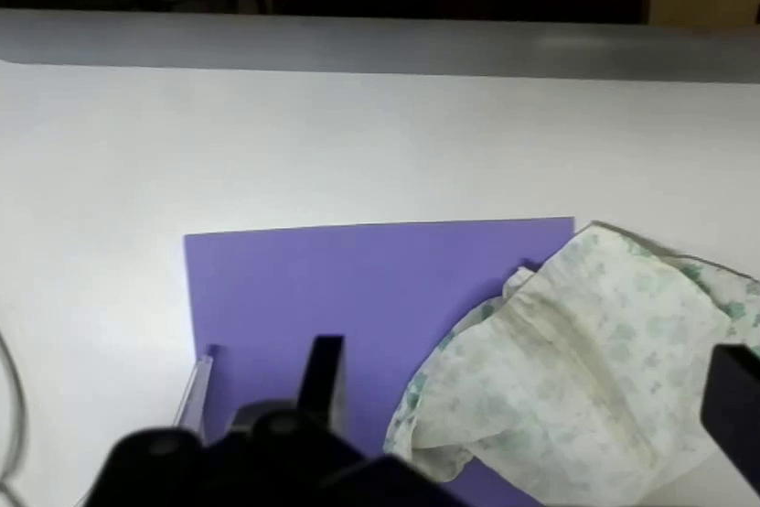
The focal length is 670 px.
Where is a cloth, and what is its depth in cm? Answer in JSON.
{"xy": [556, 391], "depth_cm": 41.2}
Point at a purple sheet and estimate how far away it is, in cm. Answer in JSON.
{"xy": [373, 283], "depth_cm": 44.9}
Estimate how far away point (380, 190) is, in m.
0.44
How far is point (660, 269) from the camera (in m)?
0.42
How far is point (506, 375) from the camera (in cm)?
42.1
